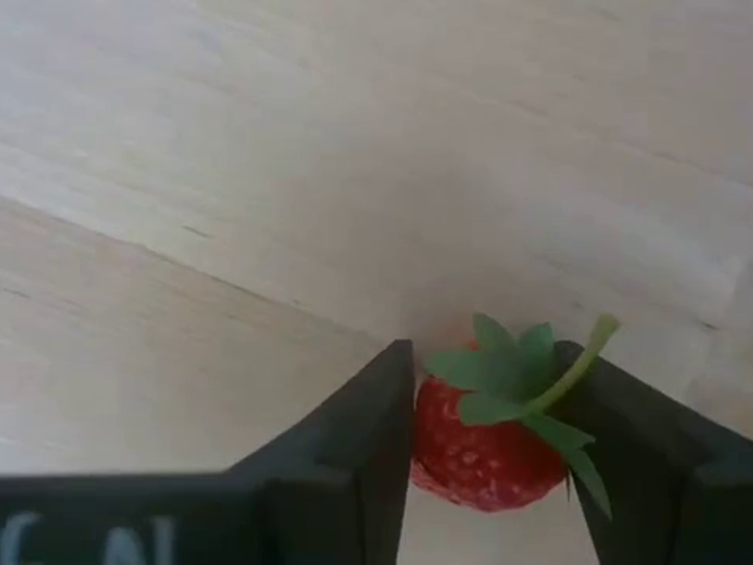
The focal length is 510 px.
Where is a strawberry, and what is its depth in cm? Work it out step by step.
Position in the image: (494, 449)
Edges: (508, 508), (516, 341)
Apparent span = √((516 - 508)² + (508 - 341)²) = 167 px
Physical span ≈ 3.2 cm
Distance = focal length × physical span / apparent span = 510 × 3.2 / 167 = 9.8 cm
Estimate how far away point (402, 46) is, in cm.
10.9
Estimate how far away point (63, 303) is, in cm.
10.8
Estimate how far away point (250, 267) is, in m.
0.11
